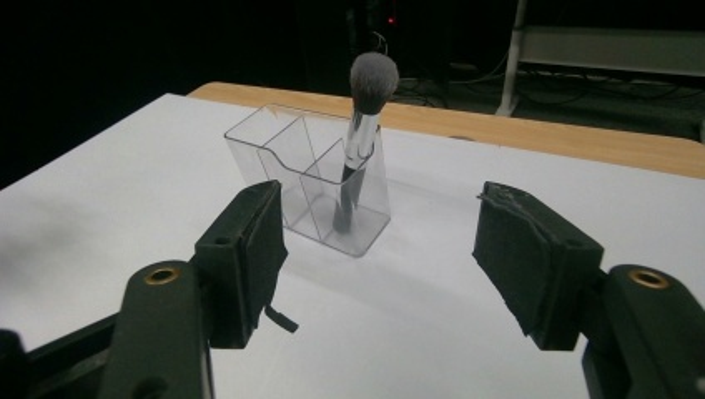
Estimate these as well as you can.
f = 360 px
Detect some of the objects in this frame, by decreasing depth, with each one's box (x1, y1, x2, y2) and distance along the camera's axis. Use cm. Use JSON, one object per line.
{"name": "clear plastic organizer", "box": [224, 105, 391, 256], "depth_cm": 33.8}
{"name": "makeup brush", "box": [334, 52, 399, 233], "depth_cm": 22.5}

